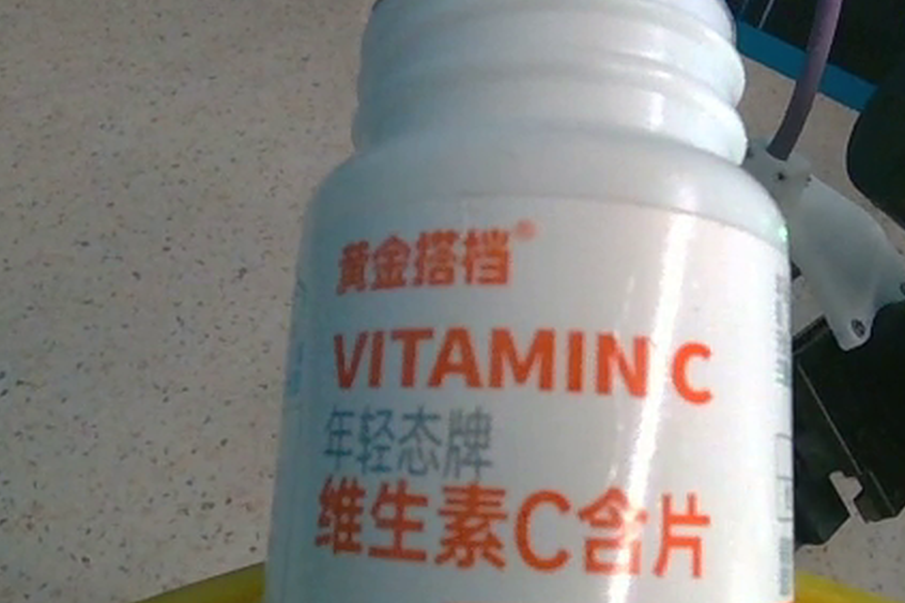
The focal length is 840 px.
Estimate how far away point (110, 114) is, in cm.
45.1
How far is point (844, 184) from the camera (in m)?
0.530
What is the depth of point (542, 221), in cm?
5.6
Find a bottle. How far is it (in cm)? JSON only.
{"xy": [531, 584], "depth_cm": 5.1}
